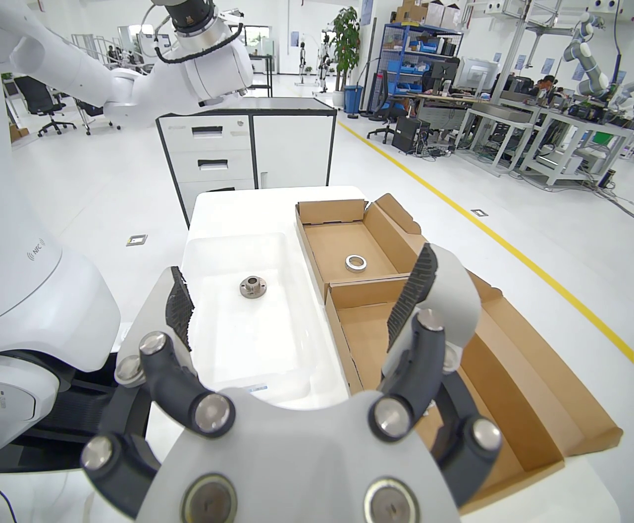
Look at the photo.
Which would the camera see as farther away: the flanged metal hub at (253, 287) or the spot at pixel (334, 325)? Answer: the flanged metal hub at (253, 287)
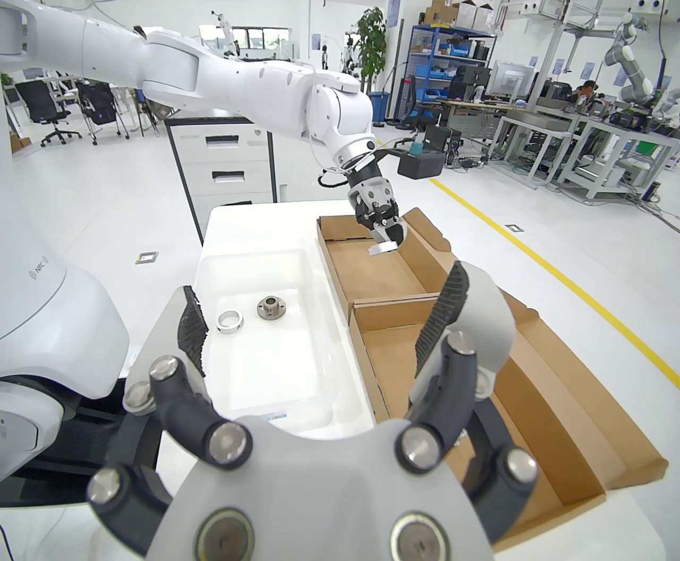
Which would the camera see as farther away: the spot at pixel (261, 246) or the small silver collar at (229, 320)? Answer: the spot at pixel (261, 246)
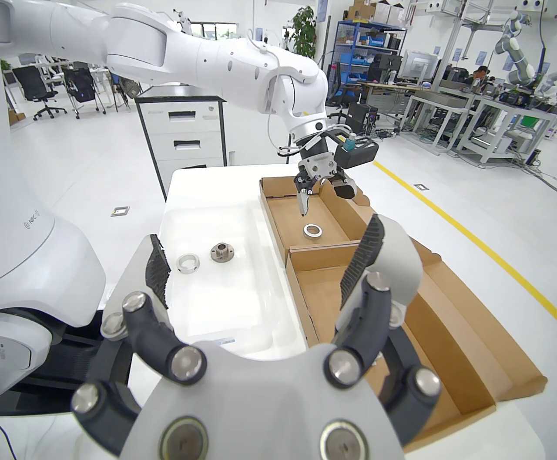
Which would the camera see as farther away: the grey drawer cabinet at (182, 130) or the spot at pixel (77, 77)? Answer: the spot at pixel (77, 77)
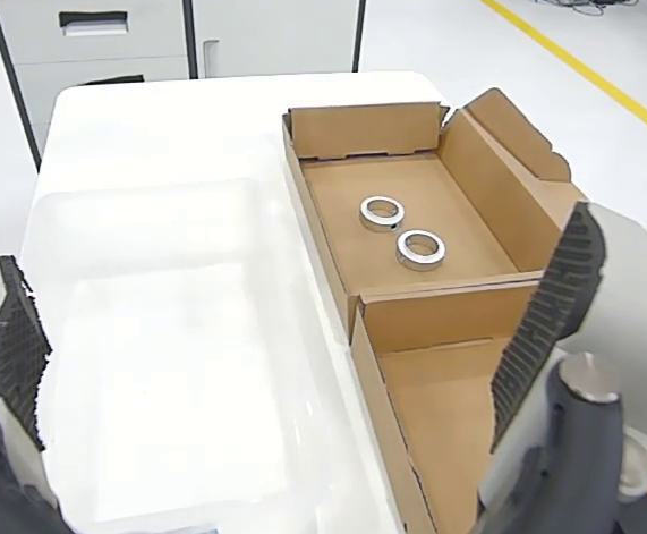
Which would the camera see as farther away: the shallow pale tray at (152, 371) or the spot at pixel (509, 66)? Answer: the spot at pixel (509, 66)
